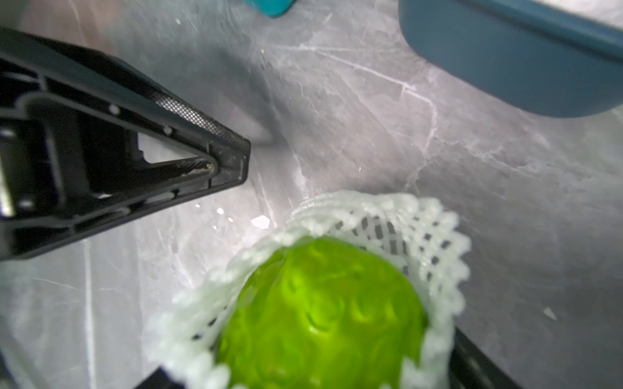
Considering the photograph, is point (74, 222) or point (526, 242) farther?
point (526, 242)

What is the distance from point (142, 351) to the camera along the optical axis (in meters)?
0.166

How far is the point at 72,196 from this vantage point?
0.275 ft

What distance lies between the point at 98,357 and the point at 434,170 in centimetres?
28.8

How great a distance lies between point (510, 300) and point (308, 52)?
21.0 centimetres

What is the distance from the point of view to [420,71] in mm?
155

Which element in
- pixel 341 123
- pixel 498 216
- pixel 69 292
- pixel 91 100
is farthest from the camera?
pixel 69 292

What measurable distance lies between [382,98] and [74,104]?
158 millimetres

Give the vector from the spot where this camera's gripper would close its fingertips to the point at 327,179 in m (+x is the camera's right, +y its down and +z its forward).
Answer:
(0.004, -0.057, 0.062)

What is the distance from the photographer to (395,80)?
6.25 inches

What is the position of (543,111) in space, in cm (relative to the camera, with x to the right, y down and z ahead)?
(13.0, -4.3, 12.8)

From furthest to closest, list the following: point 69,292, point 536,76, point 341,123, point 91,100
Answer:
1. point 69,292
2. point 341,123
3. point 536,76
4. point 91,100

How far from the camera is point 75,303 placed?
0.188 metres

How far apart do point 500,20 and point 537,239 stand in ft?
0.359

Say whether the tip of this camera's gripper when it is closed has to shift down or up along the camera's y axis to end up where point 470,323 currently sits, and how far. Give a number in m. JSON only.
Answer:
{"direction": "down", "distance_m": 0.021}

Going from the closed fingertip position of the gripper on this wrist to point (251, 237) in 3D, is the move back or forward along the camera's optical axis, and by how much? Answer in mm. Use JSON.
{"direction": "forward", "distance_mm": 67}

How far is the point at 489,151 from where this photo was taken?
137 mm

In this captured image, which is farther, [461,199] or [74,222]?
[461,199]

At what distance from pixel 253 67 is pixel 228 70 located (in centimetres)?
2.5

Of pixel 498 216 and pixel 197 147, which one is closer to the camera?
pixel 197 147

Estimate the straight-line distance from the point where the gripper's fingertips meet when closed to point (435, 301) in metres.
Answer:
0.047

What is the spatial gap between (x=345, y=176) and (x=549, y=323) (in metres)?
0.135

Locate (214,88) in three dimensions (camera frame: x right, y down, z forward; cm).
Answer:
(-9.6, -8.5, 19.6)

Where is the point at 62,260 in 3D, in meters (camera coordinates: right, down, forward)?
(-0.237, 0.060, 0.199)

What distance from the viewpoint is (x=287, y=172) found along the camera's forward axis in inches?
6.51

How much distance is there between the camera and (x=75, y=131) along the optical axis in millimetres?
80

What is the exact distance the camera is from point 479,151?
13.8 centimetres
